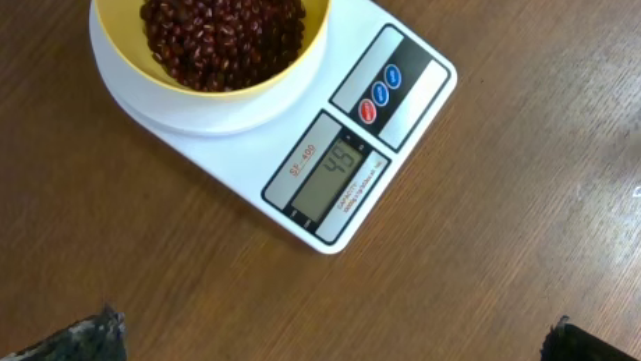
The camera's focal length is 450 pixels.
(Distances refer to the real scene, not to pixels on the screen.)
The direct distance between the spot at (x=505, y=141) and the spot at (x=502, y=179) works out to 3 centimeters.
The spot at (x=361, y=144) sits 29 centimeters from the camera.
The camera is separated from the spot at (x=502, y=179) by 31 centimeters.
